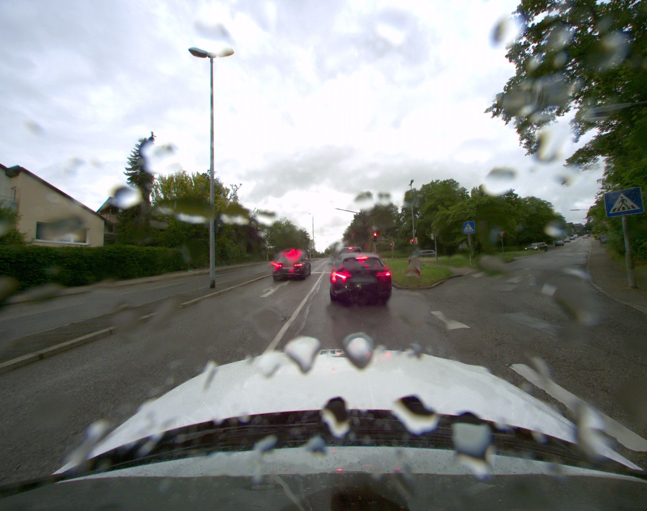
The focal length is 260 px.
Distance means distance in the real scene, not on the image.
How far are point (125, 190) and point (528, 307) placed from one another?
121ft

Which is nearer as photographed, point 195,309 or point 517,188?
point 195,309

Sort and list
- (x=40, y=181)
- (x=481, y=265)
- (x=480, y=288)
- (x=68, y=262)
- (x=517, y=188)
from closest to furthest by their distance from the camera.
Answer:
(x=480, y=288), (x=68, y=262), (x=481, y=265), (x=40, y=181), (x=517, y=188)

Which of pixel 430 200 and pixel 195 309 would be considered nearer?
pixel 195 309

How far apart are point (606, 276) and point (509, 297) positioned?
291 inches

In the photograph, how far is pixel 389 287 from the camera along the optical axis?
737 centimetres

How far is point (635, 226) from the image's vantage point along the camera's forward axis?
10605 mm

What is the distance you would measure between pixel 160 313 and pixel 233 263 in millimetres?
30952

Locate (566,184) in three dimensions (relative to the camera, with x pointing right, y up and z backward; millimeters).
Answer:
(23786, 6866, -23978)

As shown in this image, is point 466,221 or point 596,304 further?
point 466,221

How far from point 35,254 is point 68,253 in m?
1.46

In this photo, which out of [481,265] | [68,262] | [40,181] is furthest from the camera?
[40,181]

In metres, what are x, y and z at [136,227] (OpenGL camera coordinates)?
(-20.74, 3.13, -30.50)

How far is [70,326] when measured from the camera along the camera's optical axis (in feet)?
18.8

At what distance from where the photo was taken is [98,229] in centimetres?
2520

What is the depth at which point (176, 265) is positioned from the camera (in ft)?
79.6

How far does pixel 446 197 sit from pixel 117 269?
4396 cm

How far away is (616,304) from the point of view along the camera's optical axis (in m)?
6.12

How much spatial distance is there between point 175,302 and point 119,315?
5.39ft

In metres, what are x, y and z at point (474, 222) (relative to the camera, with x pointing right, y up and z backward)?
(12.12, 2.57, -20.16)

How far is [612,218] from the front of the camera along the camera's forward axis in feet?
30.5

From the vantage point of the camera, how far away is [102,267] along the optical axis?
1680 centimetres

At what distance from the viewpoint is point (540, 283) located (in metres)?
10.0
